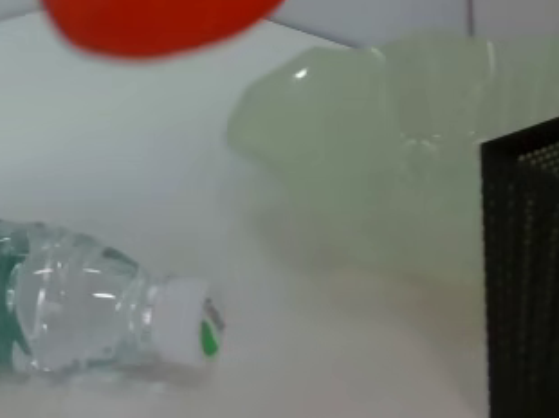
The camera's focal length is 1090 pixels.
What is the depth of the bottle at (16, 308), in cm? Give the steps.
Actual size: about 5.7 cm
Opposite edges: (9, 370), (26, 225)
Apparent size = sqrt((26 - 9)^2 + (370 - 225)^2) = 146 px
Depth = focal length * actual size / apparent size = 1090 * 5.7 / 146 = 42.6 cm
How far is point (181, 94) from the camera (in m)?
0.745
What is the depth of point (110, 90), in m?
0.770
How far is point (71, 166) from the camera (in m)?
0.653
